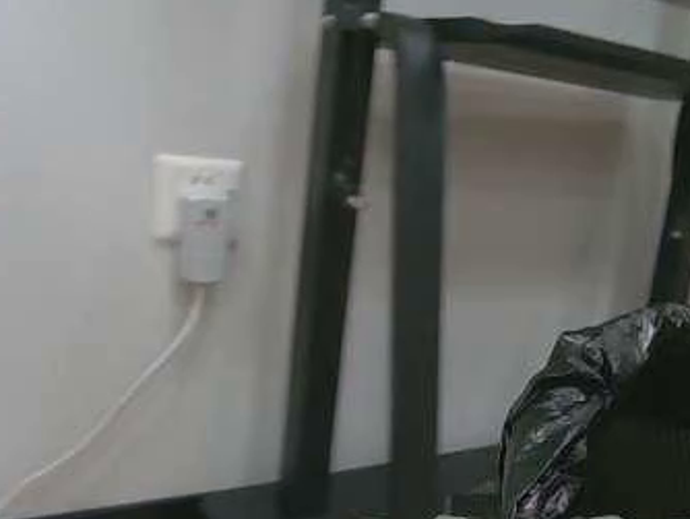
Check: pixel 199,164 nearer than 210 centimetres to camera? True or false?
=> true
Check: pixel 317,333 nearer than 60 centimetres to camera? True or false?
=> false
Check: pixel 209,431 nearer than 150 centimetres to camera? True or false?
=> true
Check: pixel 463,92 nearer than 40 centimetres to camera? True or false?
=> false
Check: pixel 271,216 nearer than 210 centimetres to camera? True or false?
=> true
